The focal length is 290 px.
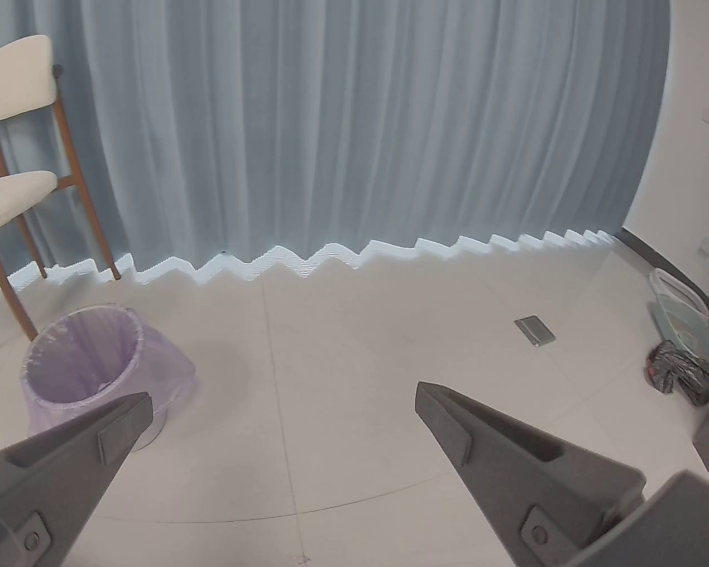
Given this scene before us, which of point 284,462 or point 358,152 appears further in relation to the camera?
point 358,152

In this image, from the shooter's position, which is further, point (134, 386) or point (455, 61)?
point (455, 61)

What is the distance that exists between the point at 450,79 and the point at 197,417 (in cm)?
111.9

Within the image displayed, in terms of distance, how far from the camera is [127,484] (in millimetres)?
378

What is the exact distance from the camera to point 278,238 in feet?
3.171

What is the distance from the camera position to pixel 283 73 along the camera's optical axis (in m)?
0.634

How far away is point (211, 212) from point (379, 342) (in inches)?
25.11

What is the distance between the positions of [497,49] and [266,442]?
123.2cm

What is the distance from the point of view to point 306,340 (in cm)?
73.3

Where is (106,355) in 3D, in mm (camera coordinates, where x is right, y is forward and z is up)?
(-479, 435, -159)

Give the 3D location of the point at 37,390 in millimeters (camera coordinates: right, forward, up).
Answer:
(-460, 259, -183)

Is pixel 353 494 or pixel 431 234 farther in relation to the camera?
pixel 431 234

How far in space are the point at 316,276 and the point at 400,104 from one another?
23.25 inches

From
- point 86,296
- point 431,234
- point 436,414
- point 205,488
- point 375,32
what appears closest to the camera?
point 436,414

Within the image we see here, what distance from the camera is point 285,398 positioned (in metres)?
0.605

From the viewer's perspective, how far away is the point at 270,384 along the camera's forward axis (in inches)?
24.61

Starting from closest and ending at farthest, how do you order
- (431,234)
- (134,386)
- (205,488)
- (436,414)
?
1. (436,414)
2. (134,386)
3. (205,488)
4. (431,234)

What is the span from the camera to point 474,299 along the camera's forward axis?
93.5 centimetres

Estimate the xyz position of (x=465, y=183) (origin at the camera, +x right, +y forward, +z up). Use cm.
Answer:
(41.6, 101.3, 35.0)

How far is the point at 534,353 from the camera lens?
2.568 feet

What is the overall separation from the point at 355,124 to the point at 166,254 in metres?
0.764

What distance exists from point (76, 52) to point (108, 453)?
932mm

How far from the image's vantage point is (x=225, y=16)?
46.7 cm
